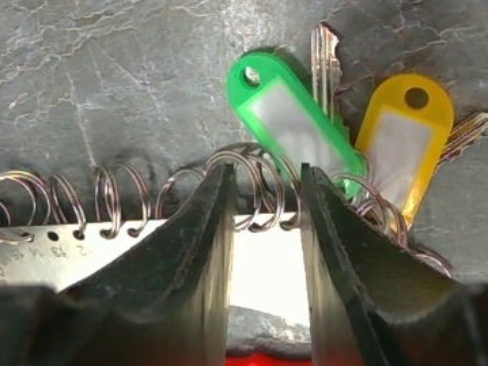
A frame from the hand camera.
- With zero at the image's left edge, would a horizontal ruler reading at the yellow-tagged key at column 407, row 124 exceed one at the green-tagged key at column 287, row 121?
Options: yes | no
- yes
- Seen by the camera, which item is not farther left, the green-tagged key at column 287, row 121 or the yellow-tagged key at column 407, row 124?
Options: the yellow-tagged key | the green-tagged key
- the yellow-tagged key
